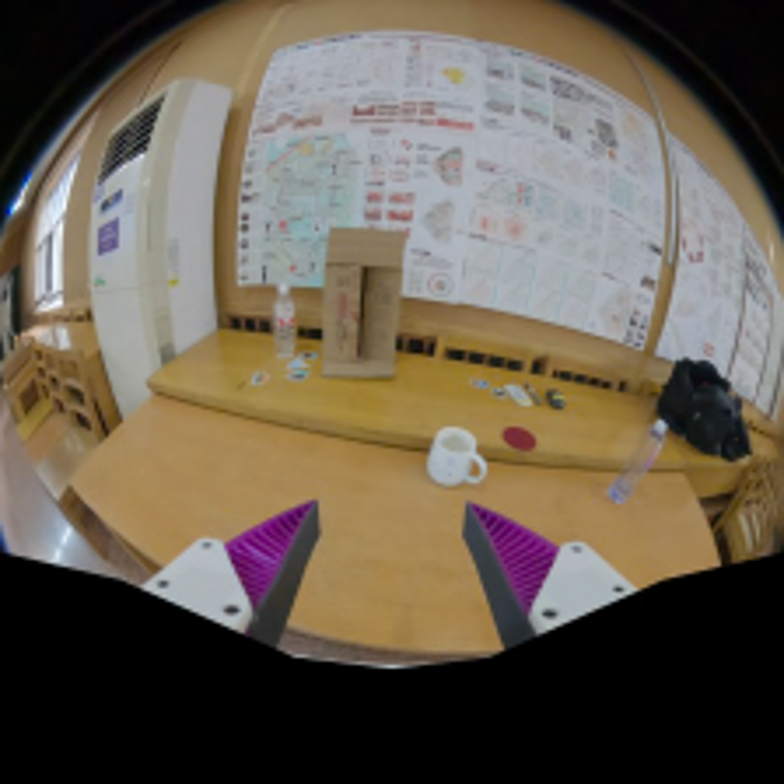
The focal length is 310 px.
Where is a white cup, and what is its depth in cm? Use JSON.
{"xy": [453, 456], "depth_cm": 55.5}
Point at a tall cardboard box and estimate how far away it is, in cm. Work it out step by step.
Location: (362, 274)
Endpoints: (323, 300), (396, 306)
Size in pixels = sqrt((396 - 323)^2 + (306 - 300)^2) = 73 px
Physical size ≈ 21.3 cm
Depth = focal length * physical size / size in pixels = 310 * 21.3 / 73 = 90.5 cm
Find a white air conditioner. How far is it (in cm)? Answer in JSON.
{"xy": [166, 299], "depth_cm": 74.8}
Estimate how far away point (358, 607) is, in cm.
36.5
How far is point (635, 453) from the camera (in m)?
0.537
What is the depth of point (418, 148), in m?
0.749
